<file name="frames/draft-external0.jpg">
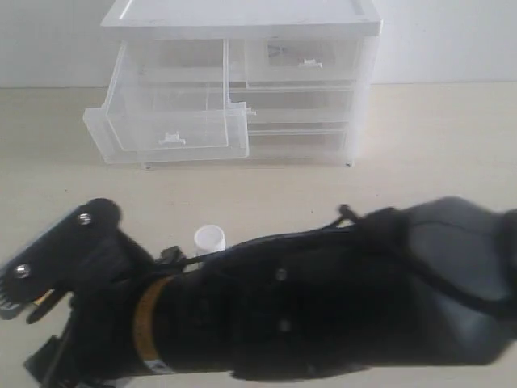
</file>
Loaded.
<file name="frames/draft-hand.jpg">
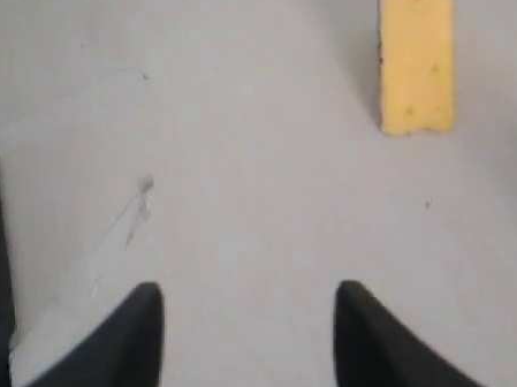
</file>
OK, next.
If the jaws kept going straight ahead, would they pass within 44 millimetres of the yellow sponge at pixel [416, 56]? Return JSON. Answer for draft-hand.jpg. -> {"value": false}
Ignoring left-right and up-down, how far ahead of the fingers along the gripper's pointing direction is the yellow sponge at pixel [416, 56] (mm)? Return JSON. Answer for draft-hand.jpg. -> {"value_mm": 164}
